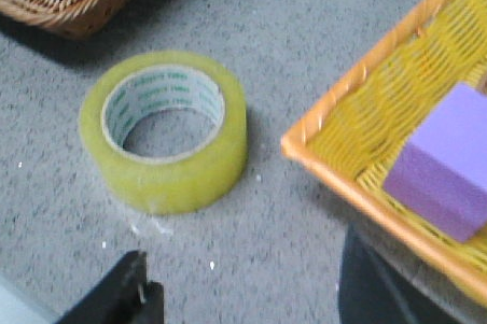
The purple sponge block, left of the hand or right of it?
right

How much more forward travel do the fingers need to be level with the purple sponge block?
around 17.3 centimeters

